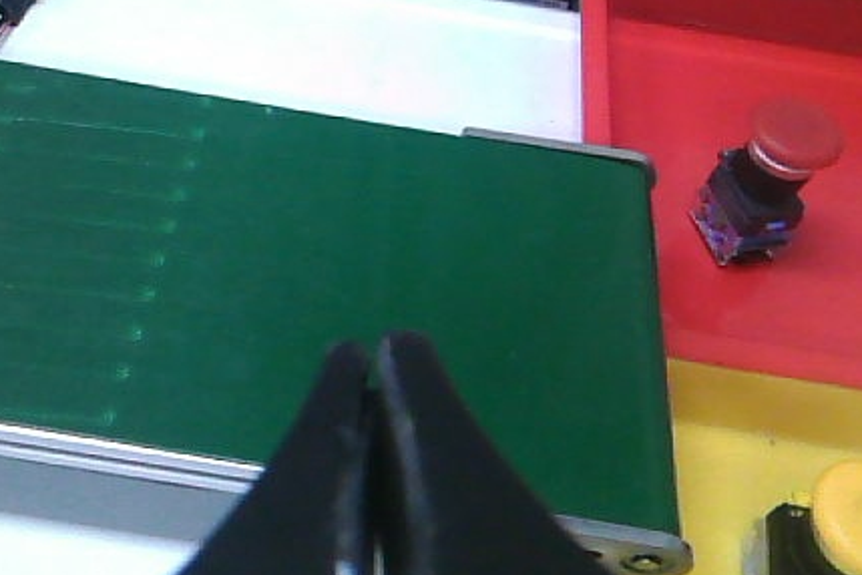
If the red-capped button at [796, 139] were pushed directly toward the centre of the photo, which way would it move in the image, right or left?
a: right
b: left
b: left
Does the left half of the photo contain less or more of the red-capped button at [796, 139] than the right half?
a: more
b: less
b: less
